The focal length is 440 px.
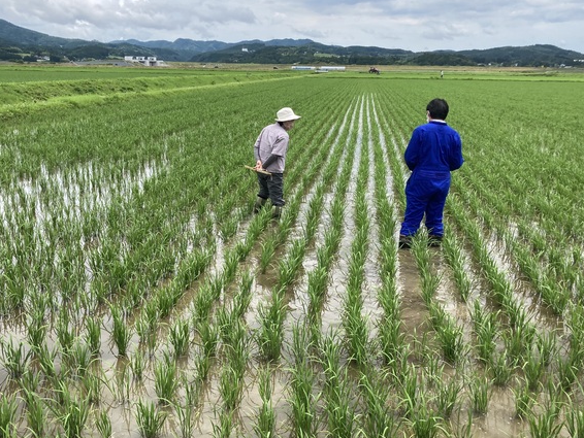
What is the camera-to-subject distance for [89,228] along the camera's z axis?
5.44 meters

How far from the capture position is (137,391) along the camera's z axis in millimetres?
2754

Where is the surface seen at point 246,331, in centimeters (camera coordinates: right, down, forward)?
(-37, 90, 349)

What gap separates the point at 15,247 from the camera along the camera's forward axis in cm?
465

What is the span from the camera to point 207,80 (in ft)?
143

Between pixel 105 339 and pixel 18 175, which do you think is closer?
pixel 105 339

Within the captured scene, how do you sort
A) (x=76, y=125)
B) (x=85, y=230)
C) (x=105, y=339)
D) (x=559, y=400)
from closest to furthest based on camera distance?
(x=559, y=400), (x=105, y=339), (x=85, y=230), (x=76, y=125)

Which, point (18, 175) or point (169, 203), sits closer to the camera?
point (169, 203)

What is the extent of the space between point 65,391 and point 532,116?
913 inches

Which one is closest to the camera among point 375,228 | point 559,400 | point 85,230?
point 559,400

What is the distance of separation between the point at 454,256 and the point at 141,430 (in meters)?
3.66

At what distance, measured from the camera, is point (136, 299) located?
12.5ft

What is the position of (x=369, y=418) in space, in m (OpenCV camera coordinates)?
(0.44, 1.13, 2.52)

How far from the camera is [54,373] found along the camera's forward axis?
269cm

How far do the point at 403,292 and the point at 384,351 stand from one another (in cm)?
140

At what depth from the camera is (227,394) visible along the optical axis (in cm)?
260

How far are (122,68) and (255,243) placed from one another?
7243cm

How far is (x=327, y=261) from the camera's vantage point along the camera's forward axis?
4.68 meters

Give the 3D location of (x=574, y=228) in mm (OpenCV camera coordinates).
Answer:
(3708, 120, 5960)

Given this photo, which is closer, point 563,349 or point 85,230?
point 563,349

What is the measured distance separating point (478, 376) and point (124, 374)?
231 cm

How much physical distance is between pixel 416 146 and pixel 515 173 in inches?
197

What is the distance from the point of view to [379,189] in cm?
839
